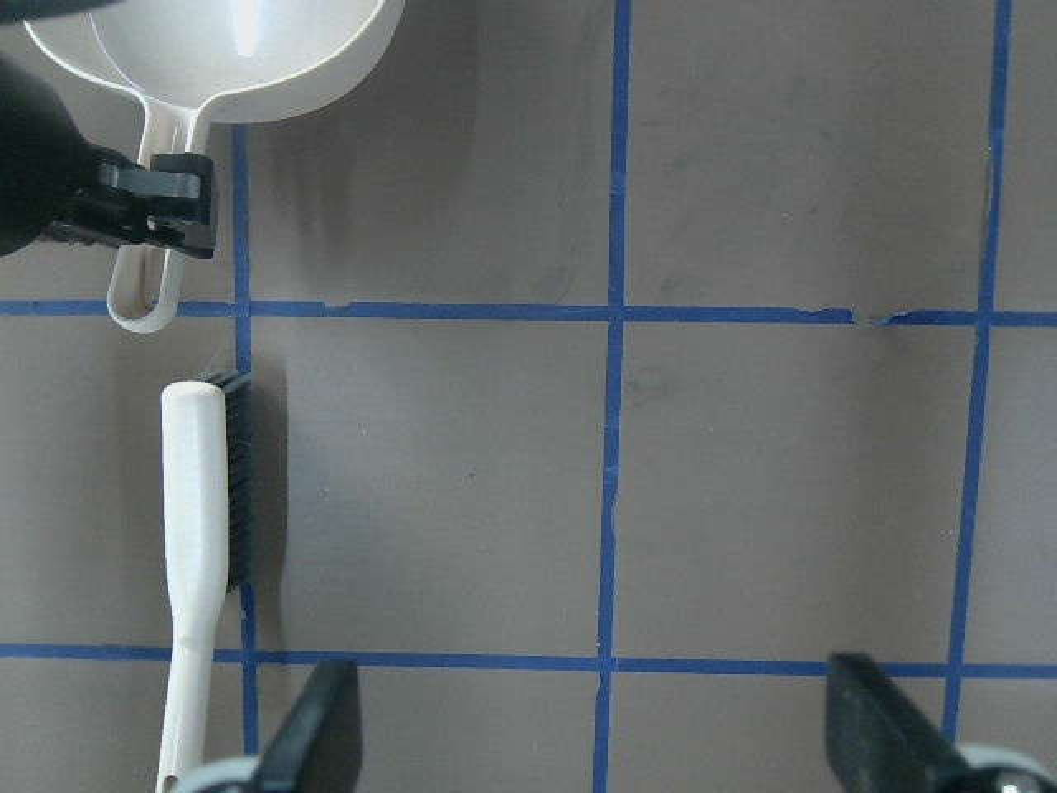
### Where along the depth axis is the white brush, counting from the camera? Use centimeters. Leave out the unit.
45.6

